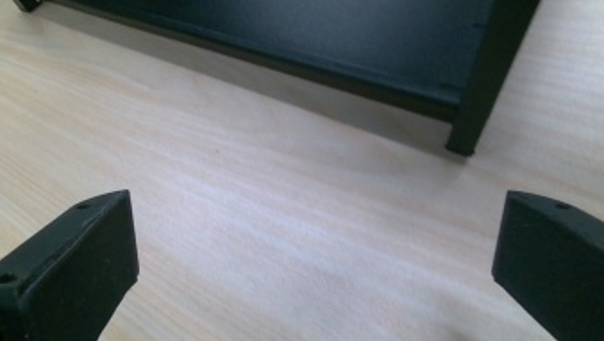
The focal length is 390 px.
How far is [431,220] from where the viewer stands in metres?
0.160

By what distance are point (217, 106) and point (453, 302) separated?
0.479 feet

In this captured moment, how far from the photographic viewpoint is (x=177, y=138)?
0.199 m

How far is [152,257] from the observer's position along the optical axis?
16.5cm

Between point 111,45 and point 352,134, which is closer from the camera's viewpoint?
point 352,134

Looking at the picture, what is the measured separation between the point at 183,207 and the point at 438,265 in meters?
0.111

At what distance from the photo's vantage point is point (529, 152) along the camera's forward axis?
0.576 feet

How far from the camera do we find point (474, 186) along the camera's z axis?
0.550 feet

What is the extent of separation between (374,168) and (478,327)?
0.073 meters

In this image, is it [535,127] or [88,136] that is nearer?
[535,127]

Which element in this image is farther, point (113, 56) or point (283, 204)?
point (113, 56)

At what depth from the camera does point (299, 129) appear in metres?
0.192

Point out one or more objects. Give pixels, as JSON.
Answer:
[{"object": "leg", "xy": [481, 74]}]

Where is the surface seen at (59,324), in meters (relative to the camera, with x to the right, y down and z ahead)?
(-0.041, 0.026, 0.063)

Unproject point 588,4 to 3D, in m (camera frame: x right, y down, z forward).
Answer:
(0.159, -0.092, 0.226)

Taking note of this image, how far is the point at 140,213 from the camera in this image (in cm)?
17.9

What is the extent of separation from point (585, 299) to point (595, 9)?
215 mm

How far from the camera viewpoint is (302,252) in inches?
6.22
